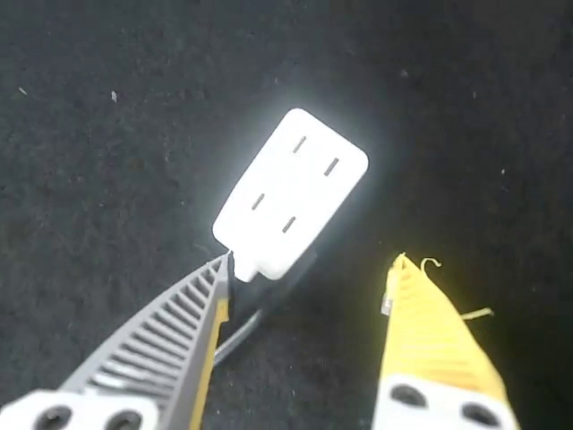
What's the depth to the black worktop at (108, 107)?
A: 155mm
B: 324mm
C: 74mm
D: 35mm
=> A
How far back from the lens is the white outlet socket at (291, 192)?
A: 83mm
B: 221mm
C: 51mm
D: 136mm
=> D
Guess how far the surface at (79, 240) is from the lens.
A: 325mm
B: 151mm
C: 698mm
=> B
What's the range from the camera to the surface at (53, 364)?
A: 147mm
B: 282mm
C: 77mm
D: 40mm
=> A
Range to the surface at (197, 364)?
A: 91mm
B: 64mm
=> A
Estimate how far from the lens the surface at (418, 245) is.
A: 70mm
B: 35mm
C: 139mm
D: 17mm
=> C
